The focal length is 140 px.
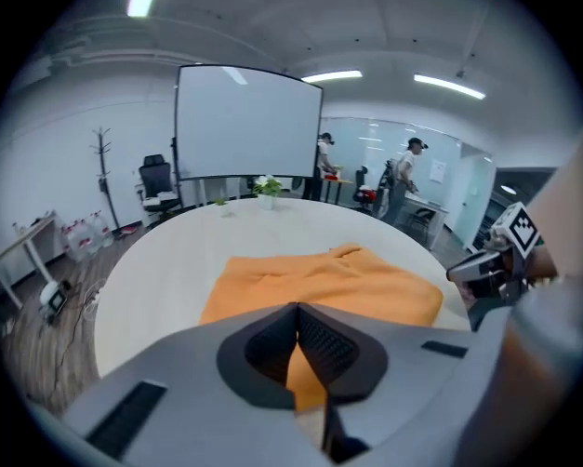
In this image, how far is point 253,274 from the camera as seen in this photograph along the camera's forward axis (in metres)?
0.250

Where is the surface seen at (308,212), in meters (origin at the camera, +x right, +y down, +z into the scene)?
(0.077, -0.097, 0.642)

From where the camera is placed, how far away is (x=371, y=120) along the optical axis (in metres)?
2.583

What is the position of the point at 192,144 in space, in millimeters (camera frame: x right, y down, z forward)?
(-714, -642, 796)

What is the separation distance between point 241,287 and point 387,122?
4.195 m

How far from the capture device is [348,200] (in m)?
3.612

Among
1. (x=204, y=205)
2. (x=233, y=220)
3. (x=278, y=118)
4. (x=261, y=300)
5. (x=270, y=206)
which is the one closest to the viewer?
(x=261, y=300)

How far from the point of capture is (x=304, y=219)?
565mm

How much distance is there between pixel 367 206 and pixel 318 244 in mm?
3445

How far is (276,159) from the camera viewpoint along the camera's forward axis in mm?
1122

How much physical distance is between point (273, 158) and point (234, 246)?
1.011 m

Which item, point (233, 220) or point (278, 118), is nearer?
point (233, 220)

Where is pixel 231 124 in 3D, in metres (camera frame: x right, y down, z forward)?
(-0.451, -0.812, 0.843)

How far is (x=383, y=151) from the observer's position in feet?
8.884

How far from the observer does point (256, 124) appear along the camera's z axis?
3.006 ft

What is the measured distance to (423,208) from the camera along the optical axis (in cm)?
230.7

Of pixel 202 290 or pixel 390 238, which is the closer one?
pixel 202 290

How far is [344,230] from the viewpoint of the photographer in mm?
498

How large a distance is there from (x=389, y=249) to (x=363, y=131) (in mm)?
3830

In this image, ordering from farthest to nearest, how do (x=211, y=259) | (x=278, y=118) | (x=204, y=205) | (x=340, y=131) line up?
(x=340, y=131) > (x=204, y=205) > (x=278, y=118) > (x=211, y=259)

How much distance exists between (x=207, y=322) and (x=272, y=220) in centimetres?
40.3

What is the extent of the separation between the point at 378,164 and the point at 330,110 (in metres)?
1.986

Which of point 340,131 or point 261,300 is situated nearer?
point 261,300
